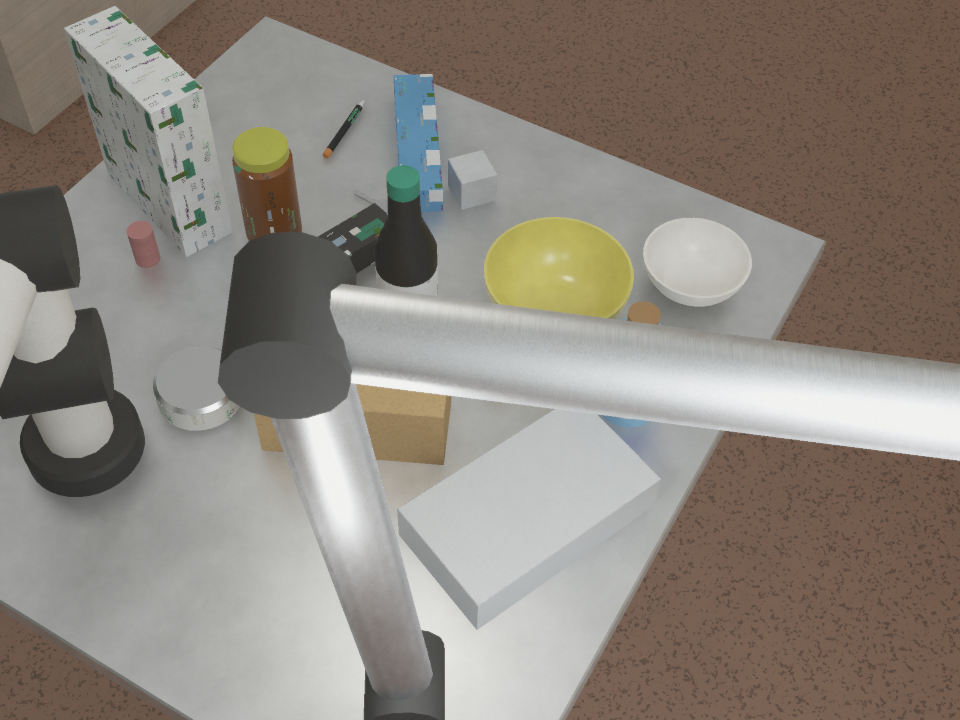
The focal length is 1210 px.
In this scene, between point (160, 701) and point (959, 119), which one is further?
point (959, 119)

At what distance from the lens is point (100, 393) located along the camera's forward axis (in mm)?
1045

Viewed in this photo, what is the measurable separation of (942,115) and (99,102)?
191.0 cm

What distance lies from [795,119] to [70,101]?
1.520m

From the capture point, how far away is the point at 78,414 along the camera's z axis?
108.0cm

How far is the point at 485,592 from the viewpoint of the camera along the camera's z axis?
1036 millimetres

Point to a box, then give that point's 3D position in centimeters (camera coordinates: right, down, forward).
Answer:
(151, 128), at (-32.1, -22.6, 118.4)

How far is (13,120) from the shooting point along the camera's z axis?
8.115 feet

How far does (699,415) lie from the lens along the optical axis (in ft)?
1.704

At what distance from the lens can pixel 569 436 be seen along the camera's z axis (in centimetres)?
113.5

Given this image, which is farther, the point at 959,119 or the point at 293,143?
the point at 959,119

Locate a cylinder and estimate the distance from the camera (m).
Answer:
[143,244], 1.288 m

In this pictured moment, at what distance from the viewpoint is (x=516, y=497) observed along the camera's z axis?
1.094m

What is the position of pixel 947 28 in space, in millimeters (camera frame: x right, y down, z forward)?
(1063, -754, 2753)

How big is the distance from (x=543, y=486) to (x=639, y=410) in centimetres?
59.0

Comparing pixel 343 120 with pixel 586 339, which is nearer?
pixel 586 339

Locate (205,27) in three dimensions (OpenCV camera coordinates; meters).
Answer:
(-0.612, -0.741, 2.698)

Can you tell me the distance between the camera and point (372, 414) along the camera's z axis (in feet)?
3.645

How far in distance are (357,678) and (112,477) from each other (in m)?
0.305
